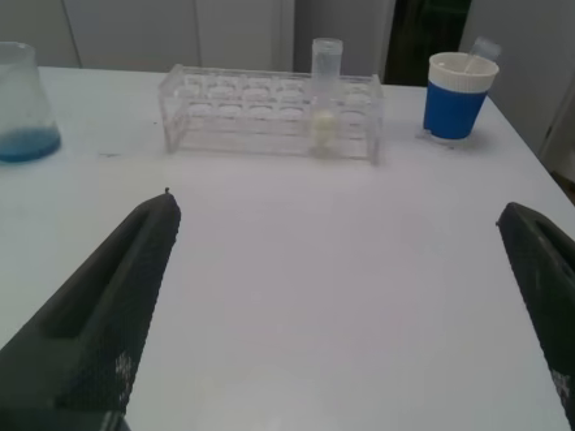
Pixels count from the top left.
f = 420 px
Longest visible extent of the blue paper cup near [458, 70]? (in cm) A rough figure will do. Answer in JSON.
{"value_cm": 10}

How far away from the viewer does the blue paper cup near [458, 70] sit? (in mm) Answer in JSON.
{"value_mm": 503}

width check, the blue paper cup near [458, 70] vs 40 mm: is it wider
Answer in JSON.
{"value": true}

